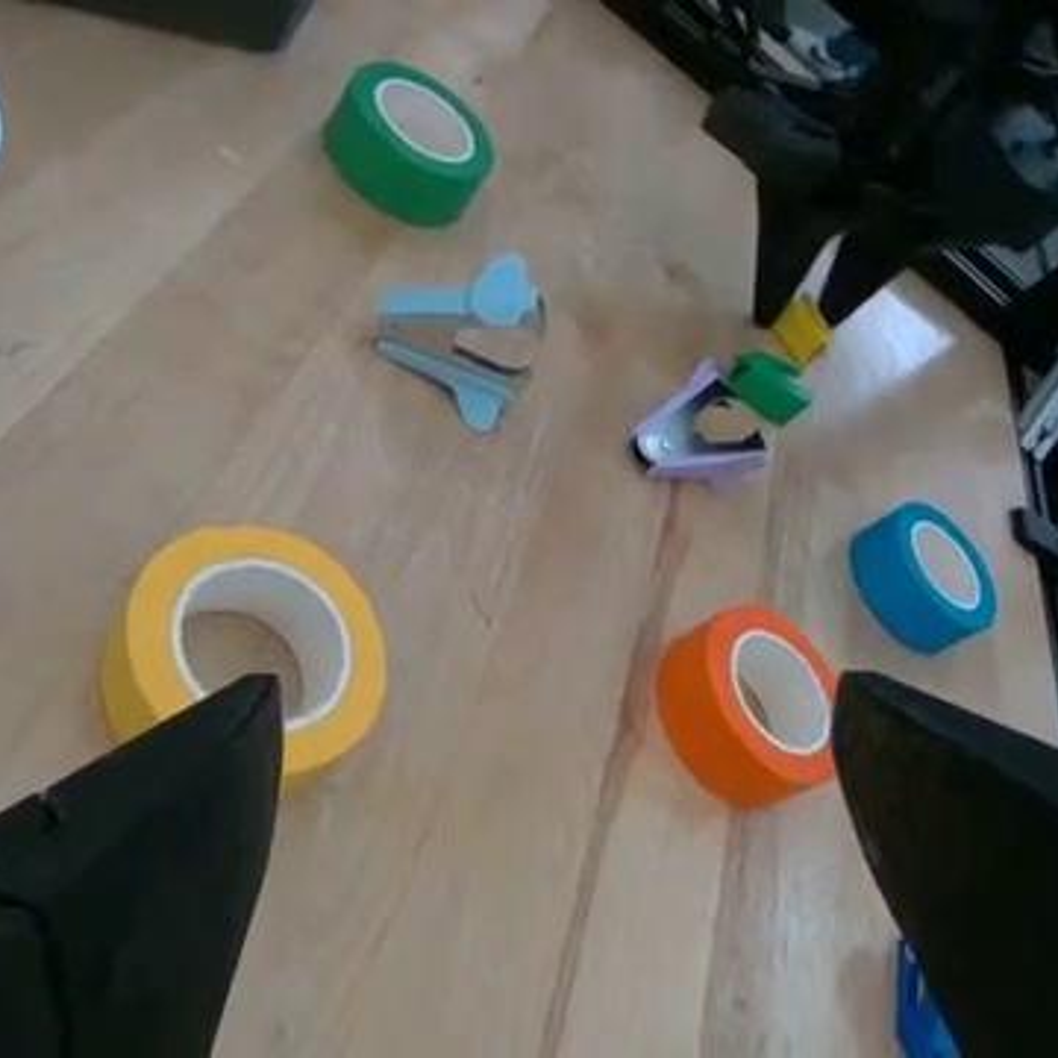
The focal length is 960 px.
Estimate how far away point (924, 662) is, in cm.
40.0
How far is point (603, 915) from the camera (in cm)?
25.5
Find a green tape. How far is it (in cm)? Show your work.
Position in the image: (409, 142)
Edges: (339, 100), (474, 189)
Size in pixels = sqrt((474 - 339)**2 + (189 - 100)**2) = 162 px
Actual size ~ 5.9 cm
Distance from the camera = focal length * actual size / size in pixels = 960 * 5.9 / 162 = 35.0 cm
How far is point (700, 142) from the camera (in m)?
0.55
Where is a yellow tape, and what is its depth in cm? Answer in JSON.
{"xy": [254, 571], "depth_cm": 22.5}
